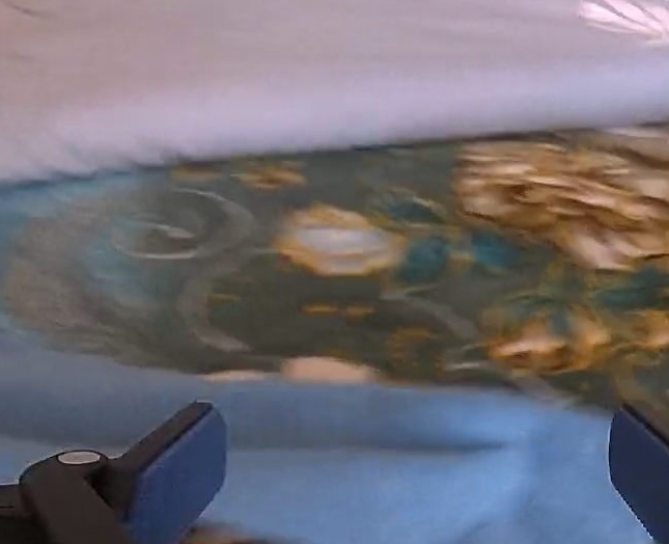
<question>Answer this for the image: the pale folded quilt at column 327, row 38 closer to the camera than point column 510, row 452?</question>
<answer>No.</answer>
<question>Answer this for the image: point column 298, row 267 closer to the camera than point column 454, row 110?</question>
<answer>Yes.</answer>
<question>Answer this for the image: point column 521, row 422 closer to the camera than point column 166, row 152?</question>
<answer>Yes.</answer>
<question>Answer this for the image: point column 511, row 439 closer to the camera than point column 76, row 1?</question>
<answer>Yes.</answer>
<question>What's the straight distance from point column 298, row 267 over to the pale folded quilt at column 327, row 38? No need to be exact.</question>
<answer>Approx. 293 mm.</answer>
